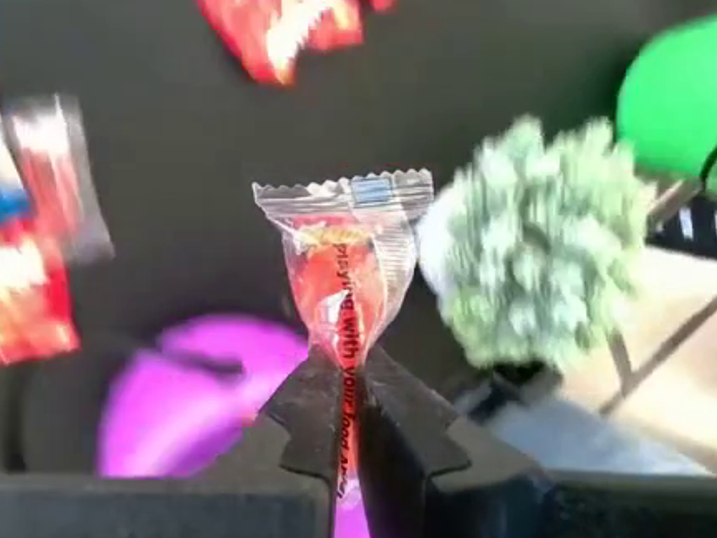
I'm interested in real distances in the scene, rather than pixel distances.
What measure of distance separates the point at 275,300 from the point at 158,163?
12.0 cm

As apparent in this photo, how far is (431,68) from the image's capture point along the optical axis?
1.253 feet

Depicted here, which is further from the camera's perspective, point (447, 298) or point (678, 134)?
point (678, 134)

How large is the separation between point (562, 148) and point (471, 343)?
5.05 inches

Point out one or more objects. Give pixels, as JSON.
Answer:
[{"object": "single wrapped sweet", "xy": [341, 275]}]

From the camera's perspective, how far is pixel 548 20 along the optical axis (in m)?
0.42

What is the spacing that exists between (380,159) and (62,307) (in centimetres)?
22.7

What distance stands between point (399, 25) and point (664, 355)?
2.46 meters

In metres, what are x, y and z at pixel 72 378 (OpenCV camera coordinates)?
(-0.174, 0.066, 0.306)

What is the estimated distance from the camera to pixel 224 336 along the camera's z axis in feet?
1.12

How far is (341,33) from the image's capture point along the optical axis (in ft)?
1.07

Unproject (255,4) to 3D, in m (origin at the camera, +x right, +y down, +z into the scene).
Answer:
(-0.059, -0.150, 0.302)

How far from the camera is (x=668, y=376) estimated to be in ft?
8.04

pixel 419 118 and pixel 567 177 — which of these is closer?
pixel 567 177

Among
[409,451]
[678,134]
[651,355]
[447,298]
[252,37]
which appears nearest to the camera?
[409,451]

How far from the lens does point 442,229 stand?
1.121ft

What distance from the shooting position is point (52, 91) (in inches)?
10.45

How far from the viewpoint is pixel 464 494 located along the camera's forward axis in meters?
0.06
